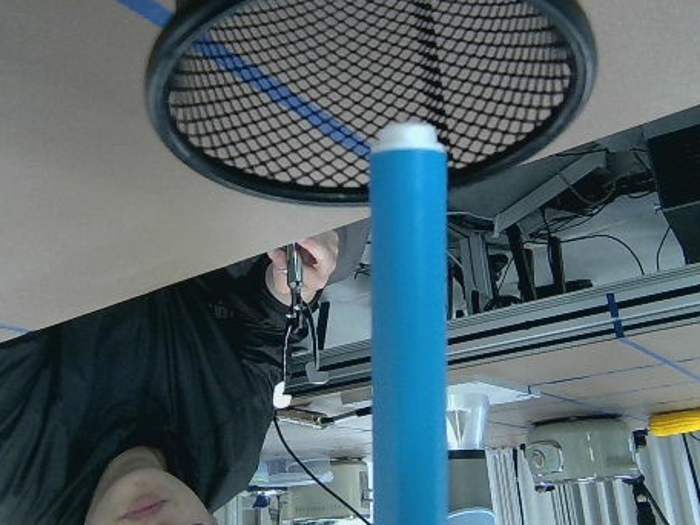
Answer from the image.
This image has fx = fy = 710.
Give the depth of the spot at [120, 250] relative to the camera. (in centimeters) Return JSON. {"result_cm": 46.7}
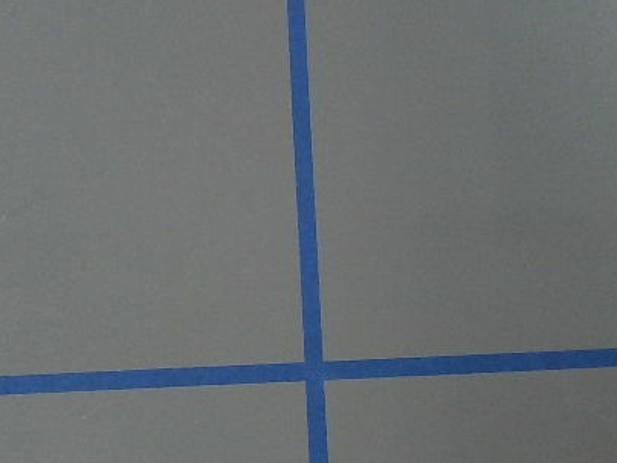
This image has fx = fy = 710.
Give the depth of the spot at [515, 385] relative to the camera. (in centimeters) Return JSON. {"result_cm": 38.3}
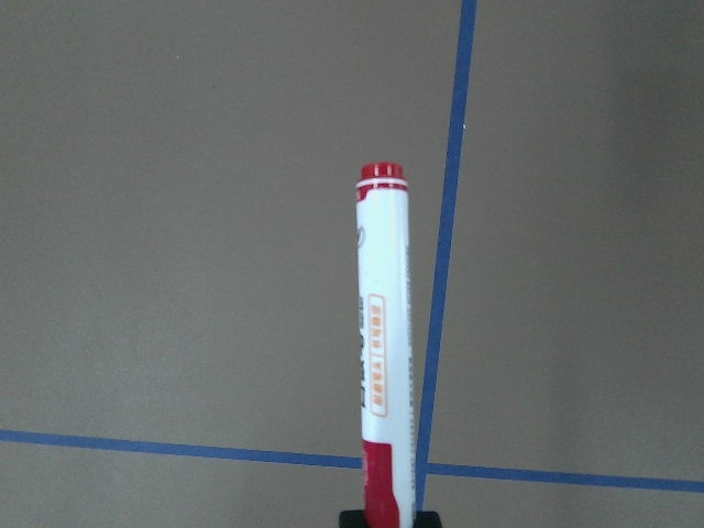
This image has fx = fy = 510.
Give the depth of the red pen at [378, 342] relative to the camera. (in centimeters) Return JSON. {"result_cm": 13.3}
